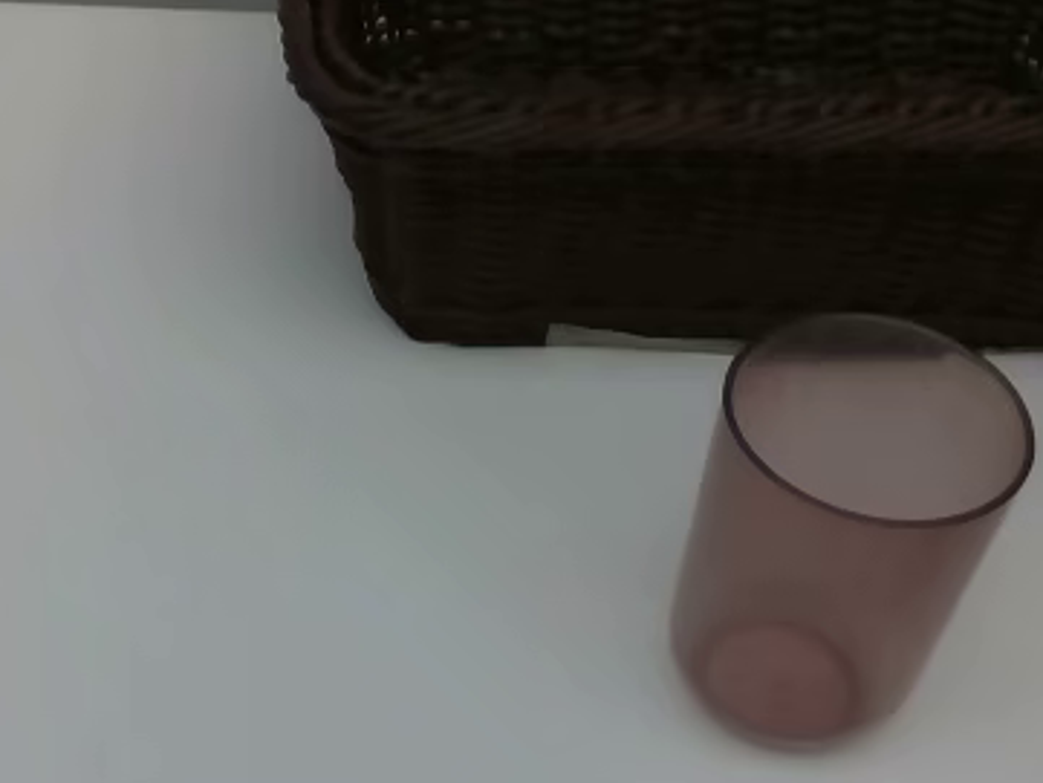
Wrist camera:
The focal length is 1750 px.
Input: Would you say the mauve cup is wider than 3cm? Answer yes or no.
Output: yes
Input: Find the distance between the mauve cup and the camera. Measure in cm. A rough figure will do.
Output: about 42cm
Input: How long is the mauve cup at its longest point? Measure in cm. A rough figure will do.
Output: about 11cm
